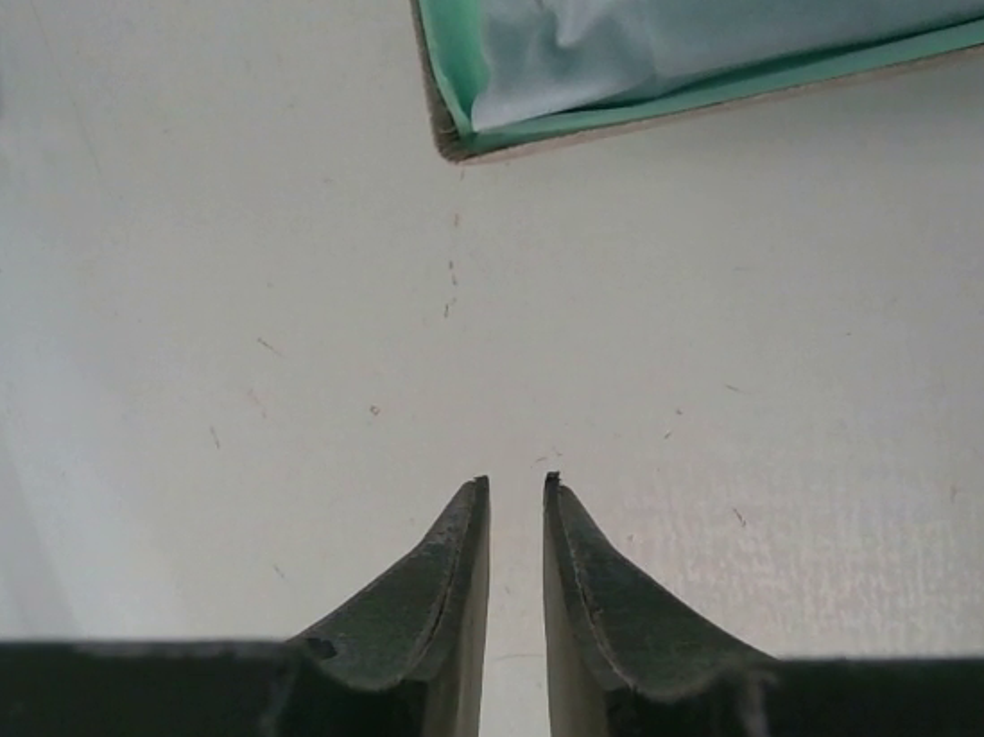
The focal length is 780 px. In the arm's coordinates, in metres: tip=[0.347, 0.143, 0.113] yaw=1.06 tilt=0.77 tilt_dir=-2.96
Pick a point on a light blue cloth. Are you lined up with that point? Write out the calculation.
Light blue cloth: pixel (592, 40)
Spot straight below the gripper: (693, 373)
Gap right in the image ~ -0.033 m
Gap up in the image ~ 0.092 m
Image right, in the arm's axes = (cos(yaw), sin(yaw)) = (cos(1.06), sin(1.06)) = (0.489, 0.872)
Image up, in the arm's axes = (-sin(yaw), cos(yaw)) = (-0.872, 0.489)
Move = gap right * image right + gap up * image up = -0.033 * (0.489, 0.872) + 0.092 * (-0.872, 0.489) = (-0.096, 0.016) m
Goal = tip + move = (0.347, 0.143) + (-0.096, 0.016) = (0.251, 0.159) m
Distance to move = sqrt((-0.096)**2 + 0.016**2) = 0.097 m
Lined up (within 0.02 m)? 0.097 >= 0.02, so no
